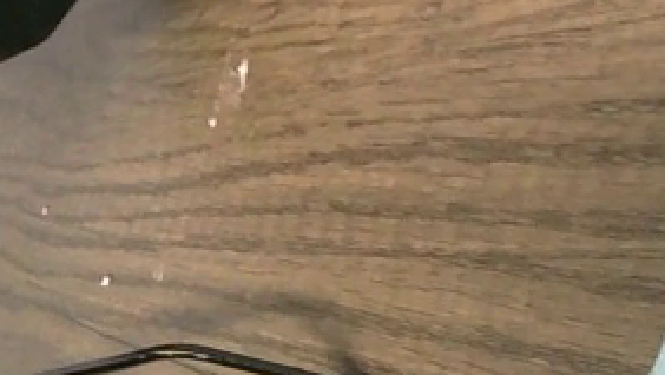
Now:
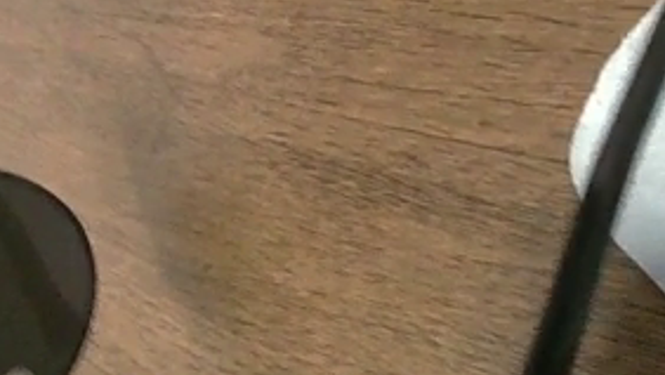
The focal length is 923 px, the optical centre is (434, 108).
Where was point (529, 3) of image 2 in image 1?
out of view
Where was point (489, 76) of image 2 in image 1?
out of view
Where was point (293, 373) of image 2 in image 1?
out of view
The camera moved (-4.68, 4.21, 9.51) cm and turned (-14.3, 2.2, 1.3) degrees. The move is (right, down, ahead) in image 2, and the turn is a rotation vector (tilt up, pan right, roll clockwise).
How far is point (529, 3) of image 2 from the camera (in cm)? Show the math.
Same point in image 1: out of view, so can't triangulate
Estimated depth ≈ 11.8 cm
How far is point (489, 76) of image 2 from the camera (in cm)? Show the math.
Same point in image 1: out of view, so can't triangulate
Estimated depth ≈ 12.1 cm
